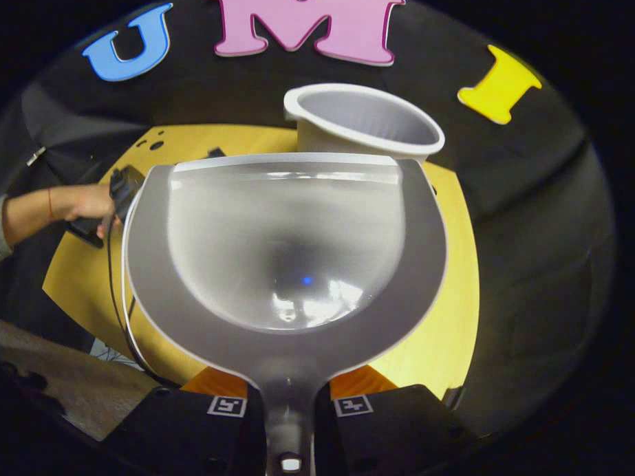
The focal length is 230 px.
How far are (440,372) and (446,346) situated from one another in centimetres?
6.7

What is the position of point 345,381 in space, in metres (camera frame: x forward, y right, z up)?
(0.085, 0.016, -0.078)

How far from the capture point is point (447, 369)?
0.332m

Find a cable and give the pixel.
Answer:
(114, 301)

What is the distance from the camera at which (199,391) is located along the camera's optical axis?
66 mm

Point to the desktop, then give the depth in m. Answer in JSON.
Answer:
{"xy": [442, 336], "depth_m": 0.368}

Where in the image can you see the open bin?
(362,122)

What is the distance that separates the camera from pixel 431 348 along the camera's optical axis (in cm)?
35.4

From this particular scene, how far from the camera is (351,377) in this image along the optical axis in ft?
0.291

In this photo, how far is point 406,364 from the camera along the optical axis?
0.336 metres

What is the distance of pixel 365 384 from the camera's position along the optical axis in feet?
0.267

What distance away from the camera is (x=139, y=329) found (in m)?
0.296

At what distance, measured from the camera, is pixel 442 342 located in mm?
361

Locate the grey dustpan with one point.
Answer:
[283,246]

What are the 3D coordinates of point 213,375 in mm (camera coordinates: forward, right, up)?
(81, -49, -79)
